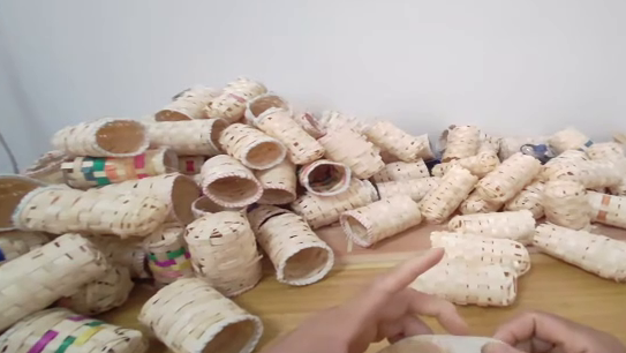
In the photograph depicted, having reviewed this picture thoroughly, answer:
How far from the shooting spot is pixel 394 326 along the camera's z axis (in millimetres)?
242

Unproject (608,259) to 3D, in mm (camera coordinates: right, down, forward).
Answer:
(326, 127, 359)

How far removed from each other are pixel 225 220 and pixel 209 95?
318mm

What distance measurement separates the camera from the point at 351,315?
20.9 cm

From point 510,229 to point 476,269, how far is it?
120mm

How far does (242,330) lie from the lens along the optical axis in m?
0.404

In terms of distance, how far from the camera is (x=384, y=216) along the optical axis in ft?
1.650

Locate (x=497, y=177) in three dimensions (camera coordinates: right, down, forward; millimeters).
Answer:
(263, 5, 481)

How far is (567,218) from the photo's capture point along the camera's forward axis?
42.9 cm

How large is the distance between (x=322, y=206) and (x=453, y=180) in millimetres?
201

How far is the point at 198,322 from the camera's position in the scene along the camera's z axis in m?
0.367

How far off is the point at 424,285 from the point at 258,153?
333mm

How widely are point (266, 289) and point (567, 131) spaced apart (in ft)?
1.901

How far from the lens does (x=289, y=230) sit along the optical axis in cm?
48.2

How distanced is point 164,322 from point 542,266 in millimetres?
405

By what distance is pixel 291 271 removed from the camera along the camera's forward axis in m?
0.486

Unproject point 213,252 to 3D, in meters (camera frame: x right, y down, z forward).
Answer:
(-0.095, 0.102, 0.433)

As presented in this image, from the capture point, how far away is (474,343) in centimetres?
22.5

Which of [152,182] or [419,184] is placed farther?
[419,184]
